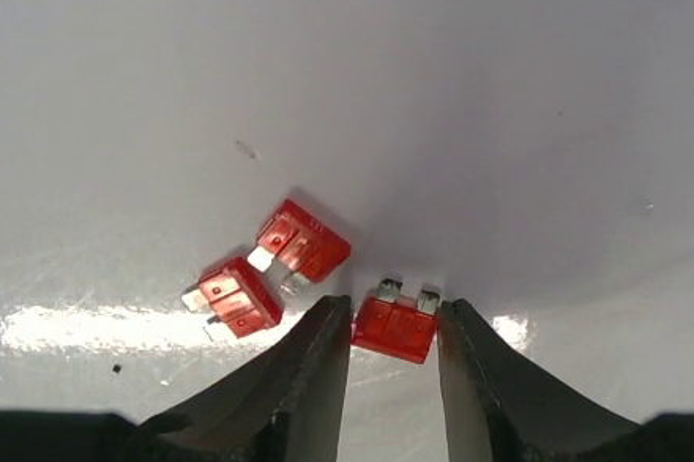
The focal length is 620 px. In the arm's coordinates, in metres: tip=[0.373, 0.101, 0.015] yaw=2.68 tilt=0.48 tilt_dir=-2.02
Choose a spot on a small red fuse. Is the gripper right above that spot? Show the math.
Small red fuse: pixel (395, 325)
Where the gripper would land: (381, 310)
Offset right in the picture ≈ 0.004 m
Offset up in the picture ≈ -0.003 m
Picture right, in the arm's axes = (cos(yaw), sin(yaw)) = (cos(2.68), sin(2.68)) = (-0.895, 0.445)
Picture up, in the arm's axes = (-sin(yaw), cos(yaw)) = (-0.445, -0.895)
Move = offset right · picture right + offset up · picture up = 0.004 · (-0.895, 0.445) + (-0.003) · (-0.445, -0.895) = (-0.002, 0.004) m
New position = tip + move = (0.373, 0.101) + (-0.002, 0.004) = (0.371, 0.105) m
Length of the move = √((-0.002)² + 0.004²) = 0.004 m
Lined up (within 0.02 m)? 0.004 < 0.02, so yes
